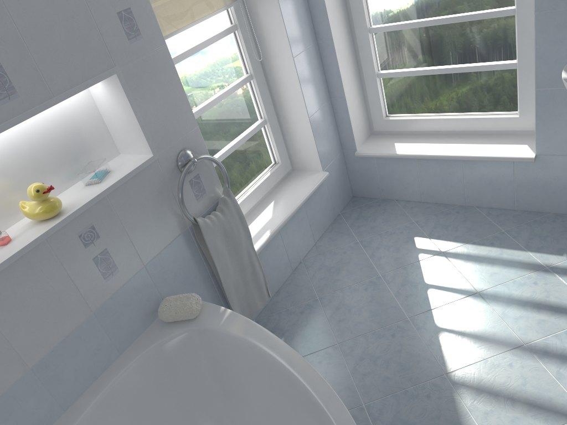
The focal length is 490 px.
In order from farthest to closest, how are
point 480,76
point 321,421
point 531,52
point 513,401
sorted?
point 480,76, point 531,52, point 513,401, point 321,421

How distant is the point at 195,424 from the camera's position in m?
1.83

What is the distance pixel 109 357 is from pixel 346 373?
0.93 m

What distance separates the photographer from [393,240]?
266 centimetres

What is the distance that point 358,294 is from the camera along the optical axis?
2387 millimetres

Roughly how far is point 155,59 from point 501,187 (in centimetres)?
183

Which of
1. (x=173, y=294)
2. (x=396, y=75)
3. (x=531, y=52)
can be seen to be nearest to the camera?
(x=173, y=294)

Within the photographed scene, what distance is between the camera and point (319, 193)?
281 cm

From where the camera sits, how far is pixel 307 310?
2.39 meters

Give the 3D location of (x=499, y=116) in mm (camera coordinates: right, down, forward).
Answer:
(1129, -502, 2564)

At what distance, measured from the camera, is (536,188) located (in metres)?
2.47

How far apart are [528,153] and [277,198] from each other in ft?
4.21

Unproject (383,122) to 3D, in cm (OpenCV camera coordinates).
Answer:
(60, -54, 295)

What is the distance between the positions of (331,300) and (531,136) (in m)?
1.33

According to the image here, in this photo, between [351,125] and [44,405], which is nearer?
[44,405]

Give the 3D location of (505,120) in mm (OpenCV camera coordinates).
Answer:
(1155, -479, 2552)

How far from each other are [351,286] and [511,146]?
1.08 m

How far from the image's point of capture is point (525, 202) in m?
2.55

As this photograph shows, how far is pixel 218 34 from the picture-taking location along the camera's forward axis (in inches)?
91.6

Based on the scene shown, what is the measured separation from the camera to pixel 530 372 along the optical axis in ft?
5.89

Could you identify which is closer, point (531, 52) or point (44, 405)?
point (44, 405)

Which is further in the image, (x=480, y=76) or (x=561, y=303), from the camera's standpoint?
(x=480, y=76)

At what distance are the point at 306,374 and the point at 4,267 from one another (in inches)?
37.2
